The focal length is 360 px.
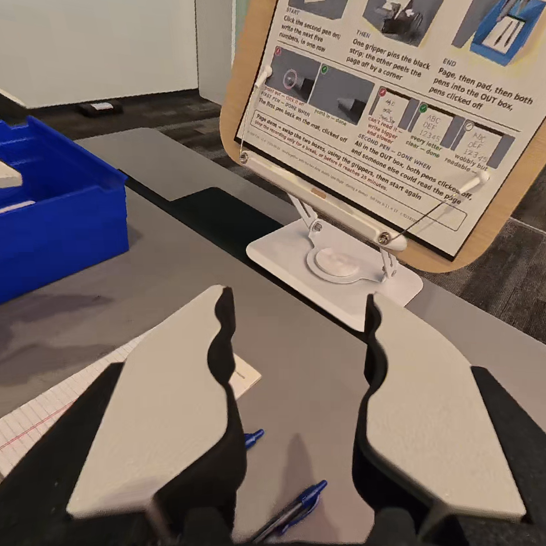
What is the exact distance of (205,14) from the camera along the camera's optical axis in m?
3.244

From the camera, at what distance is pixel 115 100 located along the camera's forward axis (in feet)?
10.444

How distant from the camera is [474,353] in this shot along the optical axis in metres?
0.421

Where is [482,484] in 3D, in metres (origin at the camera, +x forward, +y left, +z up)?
(0.057, -0.037, -0.038)

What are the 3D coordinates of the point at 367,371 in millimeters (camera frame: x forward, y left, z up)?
(100, -28, -29)

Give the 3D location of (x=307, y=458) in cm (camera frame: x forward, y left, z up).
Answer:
(30.1, -3.1, -16.8)

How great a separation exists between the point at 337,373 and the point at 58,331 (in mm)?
294

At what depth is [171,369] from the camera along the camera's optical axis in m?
0.087

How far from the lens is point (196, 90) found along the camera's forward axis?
3743 mm

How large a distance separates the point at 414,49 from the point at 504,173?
0.131m

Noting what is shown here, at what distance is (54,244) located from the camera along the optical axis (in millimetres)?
420

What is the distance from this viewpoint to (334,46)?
0.374 metres

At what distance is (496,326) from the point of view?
0.464 m

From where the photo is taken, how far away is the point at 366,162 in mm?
358
